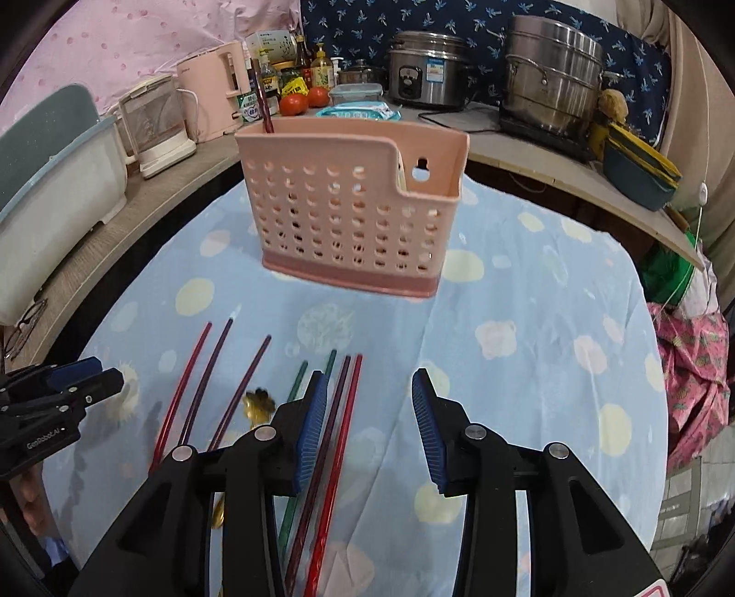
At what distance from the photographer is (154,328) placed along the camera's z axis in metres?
0.245

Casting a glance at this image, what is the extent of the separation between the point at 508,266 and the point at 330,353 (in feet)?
0.714

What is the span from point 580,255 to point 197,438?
49.2cm

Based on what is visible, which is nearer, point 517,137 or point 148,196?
point 148,196

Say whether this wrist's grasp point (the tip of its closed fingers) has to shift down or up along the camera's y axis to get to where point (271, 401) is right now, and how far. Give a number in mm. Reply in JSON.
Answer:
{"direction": "down", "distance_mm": 34}

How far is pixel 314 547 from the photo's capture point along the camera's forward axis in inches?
5.45

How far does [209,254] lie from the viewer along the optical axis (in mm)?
307

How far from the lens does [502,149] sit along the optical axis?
492mm

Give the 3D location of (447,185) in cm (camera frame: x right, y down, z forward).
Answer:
(7.0, -10.9, 23.1)

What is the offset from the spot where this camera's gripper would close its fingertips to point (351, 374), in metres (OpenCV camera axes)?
(-0.015, 0.016, 0.090)

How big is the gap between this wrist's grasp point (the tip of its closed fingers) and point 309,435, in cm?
5.0

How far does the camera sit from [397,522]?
15.1 cm

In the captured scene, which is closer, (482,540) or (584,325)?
(482,540)

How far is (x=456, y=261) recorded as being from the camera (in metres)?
0.299

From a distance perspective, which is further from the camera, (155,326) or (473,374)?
(155,326)

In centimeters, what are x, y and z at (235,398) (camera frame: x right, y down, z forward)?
(-10.9, 7.3, 20.5)

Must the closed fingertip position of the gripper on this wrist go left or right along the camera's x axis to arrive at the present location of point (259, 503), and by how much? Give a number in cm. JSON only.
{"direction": "left", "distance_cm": 2.6}

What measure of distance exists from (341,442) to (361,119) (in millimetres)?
259

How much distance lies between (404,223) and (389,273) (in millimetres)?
53

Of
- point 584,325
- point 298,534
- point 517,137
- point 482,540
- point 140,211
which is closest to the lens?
point 482,540

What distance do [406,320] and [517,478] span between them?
191 mm

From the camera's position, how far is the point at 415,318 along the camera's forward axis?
0.252m

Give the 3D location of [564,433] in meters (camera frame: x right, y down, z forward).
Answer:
(0.161, 0.103, 0.178)

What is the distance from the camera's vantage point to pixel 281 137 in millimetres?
172

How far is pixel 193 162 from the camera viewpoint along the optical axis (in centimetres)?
43.6

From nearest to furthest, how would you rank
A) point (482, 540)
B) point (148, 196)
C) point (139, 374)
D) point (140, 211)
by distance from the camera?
point (482, 540), point (139, 374), point (140, 211), point (148, 196)

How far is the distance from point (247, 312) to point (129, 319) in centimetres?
17.0
